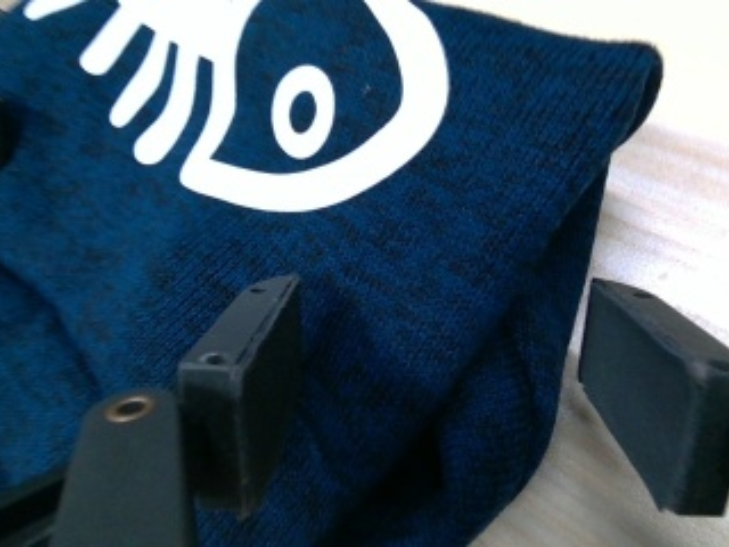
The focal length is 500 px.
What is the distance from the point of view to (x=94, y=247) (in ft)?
0.467

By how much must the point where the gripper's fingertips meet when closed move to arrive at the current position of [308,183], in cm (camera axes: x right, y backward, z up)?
(-2.8, -0.4, 2.7)

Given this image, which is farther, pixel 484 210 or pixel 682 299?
pixel 682 299

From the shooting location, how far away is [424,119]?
0.334ft

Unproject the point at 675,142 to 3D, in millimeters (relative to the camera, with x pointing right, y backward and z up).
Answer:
(85, -130, 36)

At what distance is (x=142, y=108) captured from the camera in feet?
0.497

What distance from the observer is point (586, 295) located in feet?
0.371

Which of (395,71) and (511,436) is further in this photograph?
(395,71)

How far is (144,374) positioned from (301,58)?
0.079 metres

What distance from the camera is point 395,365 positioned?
0.080 meters

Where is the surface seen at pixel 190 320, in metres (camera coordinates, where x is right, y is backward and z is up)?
(-0.034, -0.100, -0.009)

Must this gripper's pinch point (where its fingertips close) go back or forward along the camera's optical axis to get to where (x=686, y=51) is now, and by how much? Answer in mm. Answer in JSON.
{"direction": "forward", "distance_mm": 27}

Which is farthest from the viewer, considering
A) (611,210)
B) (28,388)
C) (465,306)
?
(611,210)

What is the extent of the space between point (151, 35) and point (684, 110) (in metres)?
0.158

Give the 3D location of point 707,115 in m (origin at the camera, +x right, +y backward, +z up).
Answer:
(0.094, -0.129, 0.043)

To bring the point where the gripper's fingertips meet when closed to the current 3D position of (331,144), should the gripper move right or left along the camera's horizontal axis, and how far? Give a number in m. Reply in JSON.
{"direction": "left", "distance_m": 0.023}

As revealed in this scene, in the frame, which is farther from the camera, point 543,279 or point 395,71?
point 395,71

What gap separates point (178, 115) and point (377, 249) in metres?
0.085

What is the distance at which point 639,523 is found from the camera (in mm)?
104

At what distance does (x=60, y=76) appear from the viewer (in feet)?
0.528

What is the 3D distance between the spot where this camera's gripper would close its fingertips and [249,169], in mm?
56

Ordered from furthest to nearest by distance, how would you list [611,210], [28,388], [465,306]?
[611,210] → [28,388] → [465,306]

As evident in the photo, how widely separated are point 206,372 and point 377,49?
81 mm

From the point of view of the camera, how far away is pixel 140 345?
3.99 inches

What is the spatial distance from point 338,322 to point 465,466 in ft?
0.104

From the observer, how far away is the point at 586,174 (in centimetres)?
8.6

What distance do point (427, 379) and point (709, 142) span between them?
0.357 feet
